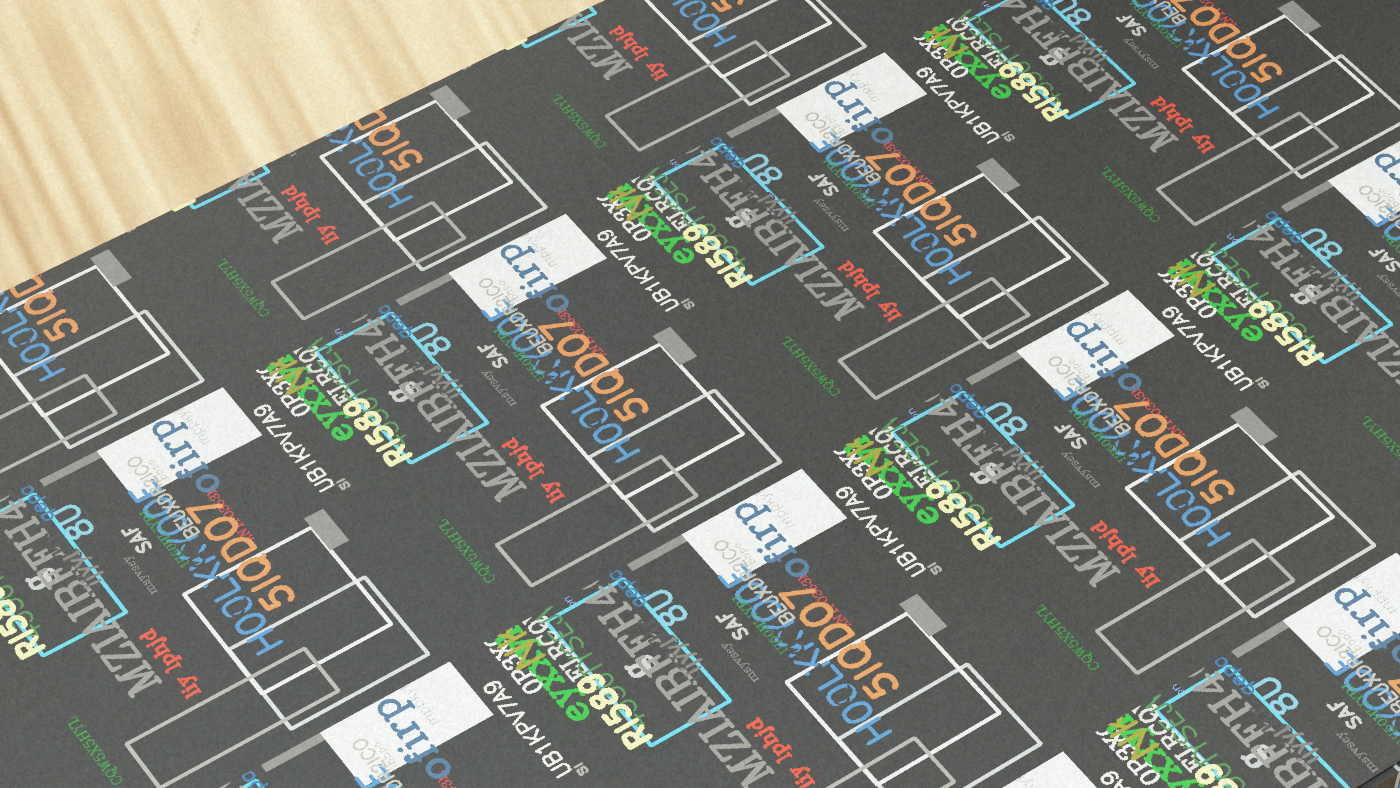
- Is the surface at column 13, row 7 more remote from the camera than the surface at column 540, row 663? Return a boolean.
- True
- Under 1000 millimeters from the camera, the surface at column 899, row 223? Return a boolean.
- True
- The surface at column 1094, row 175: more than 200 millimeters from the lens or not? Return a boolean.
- True
